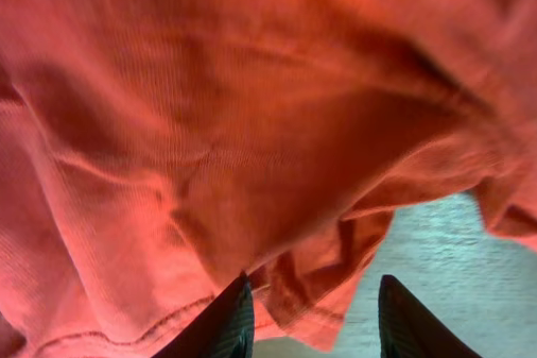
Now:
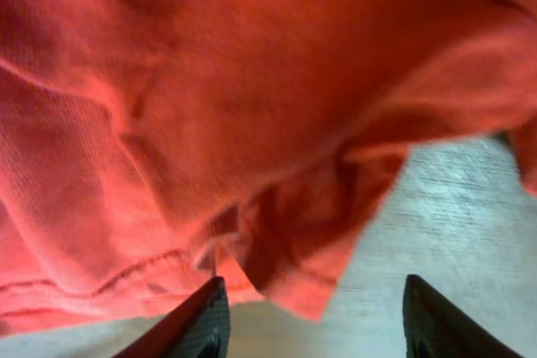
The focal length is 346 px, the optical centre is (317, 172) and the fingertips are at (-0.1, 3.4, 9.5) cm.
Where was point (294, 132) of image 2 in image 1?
[306, 206]
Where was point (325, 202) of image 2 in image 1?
[331, 252]
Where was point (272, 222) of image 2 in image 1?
[290, 272]
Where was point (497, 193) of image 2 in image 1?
[470, 235]
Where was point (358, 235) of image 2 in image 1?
[359, 277]
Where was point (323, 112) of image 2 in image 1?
[326, 191]
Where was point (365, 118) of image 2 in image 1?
[358, 193]
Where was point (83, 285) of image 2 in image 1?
[129, 334]
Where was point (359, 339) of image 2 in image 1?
out of view
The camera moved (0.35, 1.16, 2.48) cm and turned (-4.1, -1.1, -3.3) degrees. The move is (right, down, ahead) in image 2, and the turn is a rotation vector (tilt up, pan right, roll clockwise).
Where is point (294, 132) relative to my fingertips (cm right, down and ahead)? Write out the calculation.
Same point in image 1: (306, 206)
Lens distortion: small
With the camera's turn undone = (306, 206) rotated by (4.1, 1.1, 3.3) degrees = (311, 181)
Shift in y = 181 - 132 = 49 px
Pixels from centre = 181 - 172 = 9 px
Depth = (focal length · move down - pixels from centre · move ahead) / shift = (346 · 1.16 - 9 · 2.48) / 49 = (401.36 - 22.32) / 49 = 379.04 / 49 = 7.7 cm
Right of the camera = (x - centre x) · depth / focal length = (294 - 317) · 7.7 / 346 = -0.5 cm
Down from the camera = (y - centre y) · depth / focal length = (132 - 172) · 7.7 / 346 = -0.9 cm
Offset = (right, down, depth) - fingertips = (-0.5, -0.9, 7.7) - (-0.1, 3.4, 9.5) = (-0.4, -4.3, -1.8) cm
Would the fingertips close on that exact spot? no
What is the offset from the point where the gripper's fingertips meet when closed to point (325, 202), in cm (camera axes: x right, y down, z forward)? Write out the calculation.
Same point in image 1: (331, 252)
Lens distortion: small
With the camera's turn undone = (331, 252) rotated by (4.1, 1.1, 3.3) degrees = (334, 227)
Shift in y = 227 - 202 = 25 px
Pixels from centre = 227 - 172 = 55 px
Depth = (focal length · move down - pixels from centre · move ahead) / shift = (346 · 1.16 - 55 · 2.48) / 25 = (401.36 - 136.4) / 25 = 264.96 / 25 = 10.6 cm
Right of the camera = (x - centre x) · depth / focal length = (325 - 317) · 10.6 / 346 = 0.2 cm
Down from the camera = (y - centre y) · depth / focal length = (202 - 172) · 10.6 / 346 = 0.9 cm
Offset = (right, down, depth) - fingertips = (0.2, 0.9, 10.6) - (-0.1, 3.4, 9.5) = (0.3, -2.5, 1.1) cm
Would the fingertips close on that exact spot? no
